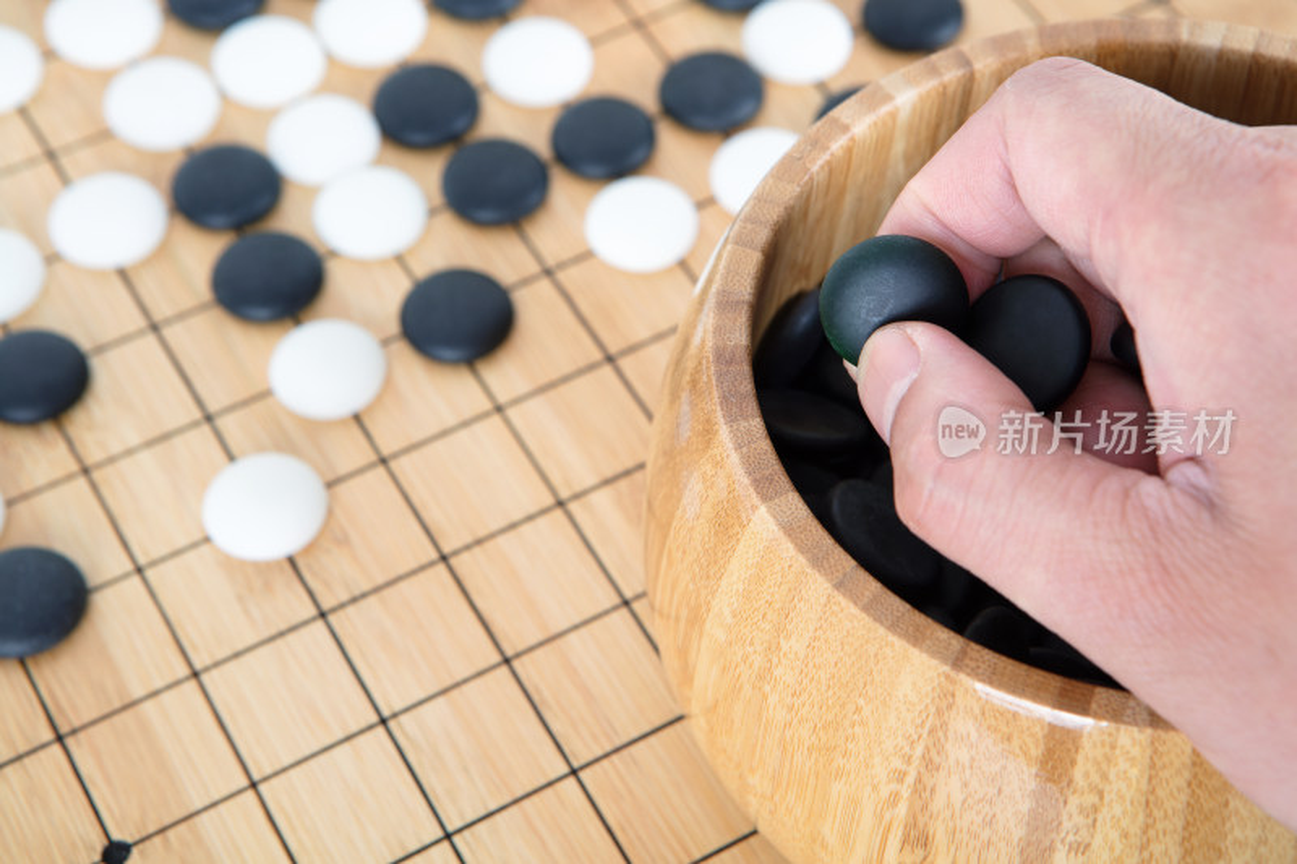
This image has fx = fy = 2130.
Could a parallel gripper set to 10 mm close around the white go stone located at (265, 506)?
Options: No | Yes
No
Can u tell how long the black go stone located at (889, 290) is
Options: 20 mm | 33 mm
20 mm
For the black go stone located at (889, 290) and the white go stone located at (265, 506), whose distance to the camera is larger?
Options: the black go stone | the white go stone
the white go stone
